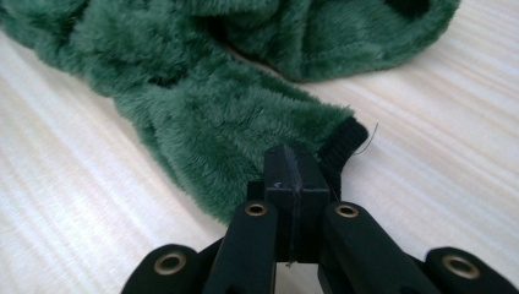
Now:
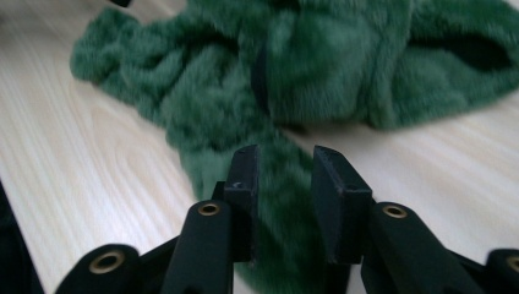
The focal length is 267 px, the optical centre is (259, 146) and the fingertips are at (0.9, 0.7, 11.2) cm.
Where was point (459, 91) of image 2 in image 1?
[377, 42]
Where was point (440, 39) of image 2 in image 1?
out of view
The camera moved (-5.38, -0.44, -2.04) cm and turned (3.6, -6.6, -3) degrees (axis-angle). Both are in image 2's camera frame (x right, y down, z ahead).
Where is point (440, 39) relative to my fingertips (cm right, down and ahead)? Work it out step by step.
Match in image 1: out of view, so can't triangulate
Depth by eye: about 17.3 cm
Right of the camera: about 11.9 cm
Down from the camera: about -7.0 cm
From the fingertips = (right, down, depth) - fingertips = (11.9, -7.0, 17.3) - (0.9, 0.7, 11.2) = (11.0, -7.7, 6.1) cm
Between the fingers? no
